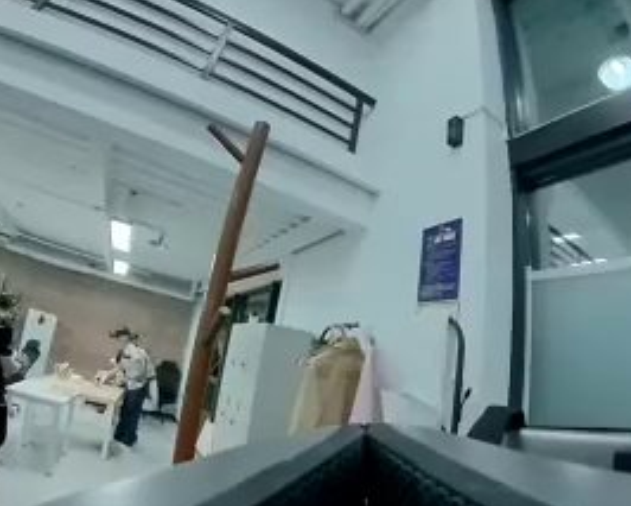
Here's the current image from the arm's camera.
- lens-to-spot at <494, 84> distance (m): 2.1
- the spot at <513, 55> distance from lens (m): 2.3
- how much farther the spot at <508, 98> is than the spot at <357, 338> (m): 0.4
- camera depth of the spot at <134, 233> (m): 3.6
